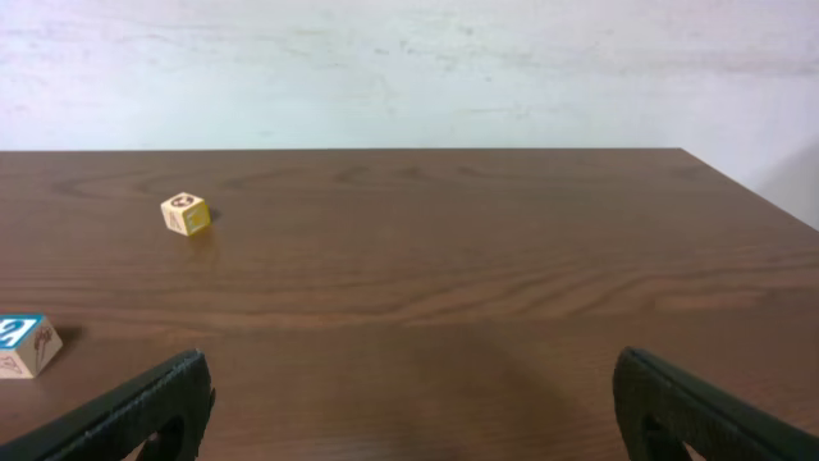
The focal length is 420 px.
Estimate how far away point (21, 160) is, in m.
0.54
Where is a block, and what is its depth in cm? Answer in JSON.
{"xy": [30, 339], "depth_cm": 27.2}
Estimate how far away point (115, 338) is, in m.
0.31
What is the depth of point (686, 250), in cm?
43.8
